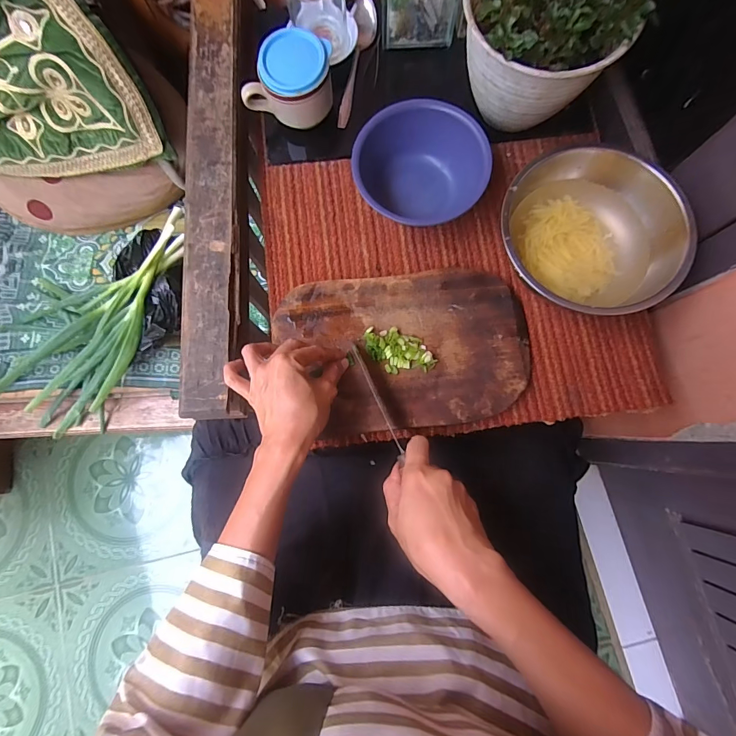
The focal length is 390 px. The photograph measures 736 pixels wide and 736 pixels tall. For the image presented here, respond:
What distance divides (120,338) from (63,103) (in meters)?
0.34

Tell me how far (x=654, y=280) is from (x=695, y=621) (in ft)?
2.20

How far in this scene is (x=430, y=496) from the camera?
331 millimetres

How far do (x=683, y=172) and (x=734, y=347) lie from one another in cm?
19.9

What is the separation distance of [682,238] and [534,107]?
0.21m

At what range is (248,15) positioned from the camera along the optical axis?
0.55 meters

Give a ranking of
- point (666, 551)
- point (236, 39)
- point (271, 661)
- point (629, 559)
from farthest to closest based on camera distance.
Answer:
point (629, 559)
point (666, 551)
point (236, 39)
point (271, 661)

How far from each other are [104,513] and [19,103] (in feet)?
2.74

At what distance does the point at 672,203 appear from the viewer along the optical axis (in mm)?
411

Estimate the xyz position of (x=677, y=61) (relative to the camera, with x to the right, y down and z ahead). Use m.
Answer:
(0.328, -0.325, 0.412)

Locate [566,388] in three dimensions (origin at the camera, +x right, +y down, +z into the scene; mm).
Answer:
(228, 23, 447)

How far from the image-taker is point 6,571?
0.93 metres

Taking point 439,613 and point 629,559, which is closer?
point 439,613

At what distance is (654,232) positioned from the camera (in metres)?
0.43

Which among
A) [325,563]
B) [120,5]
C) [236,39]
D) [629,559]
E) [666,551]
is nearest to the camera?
[325,563]

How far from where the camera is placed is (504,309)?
45.0cm

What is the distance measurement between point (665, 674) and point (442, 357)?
92.5 cm

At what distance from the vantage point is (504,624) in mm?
278

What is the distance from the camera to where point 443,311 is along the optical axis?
0.45m

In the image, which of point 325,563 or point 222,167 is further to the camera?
point 222,167

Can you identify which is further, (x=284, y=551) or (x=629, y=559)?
(x=629, y=559)

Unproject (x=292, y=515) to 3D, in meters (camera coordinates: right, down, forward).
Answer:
(-0.085, 0.166, 0.436)

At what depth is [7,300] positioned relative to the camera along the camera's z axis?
71.1cm
